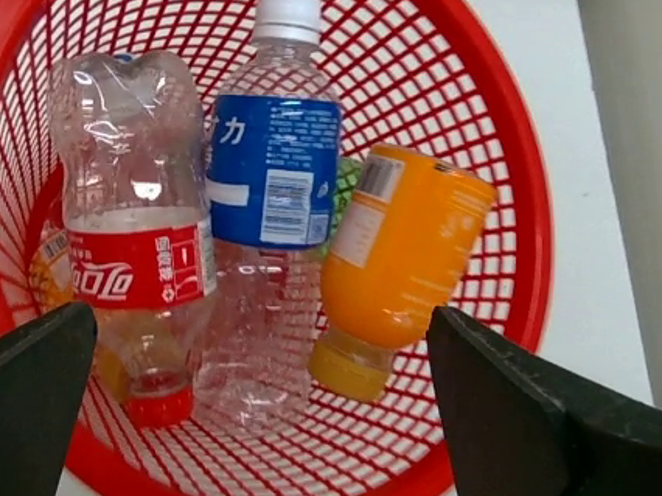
- Given 7 inches, is pixel 308,187 nearer the camera than that? (Y/N)
- N
- Tell me how far it is between the blue label at 269,184 and pixel 477,193. Give it in inches. Tell me briefly.
- Around 3.7 inches.
- Do you see a red label anywhere? (Y/N)
- Y
- Farther one, pixel 149,411 or pixel 631,471? Tell me briefly.
- Pixel 149,411 is the more distant one.
- Find an orange bottle. Give the pixel, then the depth in inches.
- 401,260, 10.9 inches
